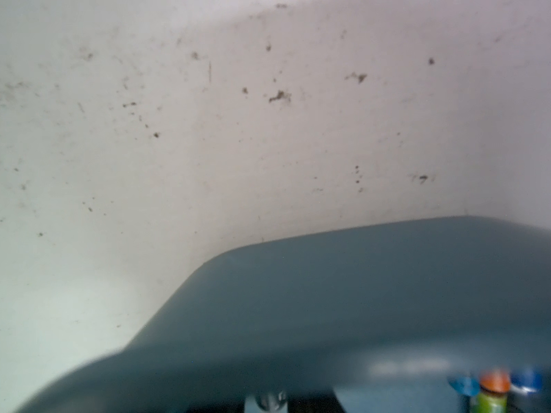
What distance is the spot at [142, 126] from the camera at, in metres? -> The spot at [142, 126] sits about 0.083 metres away.
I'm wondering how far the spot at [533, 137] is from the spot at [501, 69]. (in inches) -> Estimated: 1.0 inches.
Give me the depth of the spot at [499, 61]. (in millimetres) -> The depth is 76 millimetres.
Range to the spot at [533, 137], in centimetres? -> About 8.1 centimetres.
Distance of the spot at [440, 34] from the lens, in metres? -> I'd say 0.075 metres.
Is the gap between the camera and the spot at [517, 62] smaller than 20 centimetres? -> yes
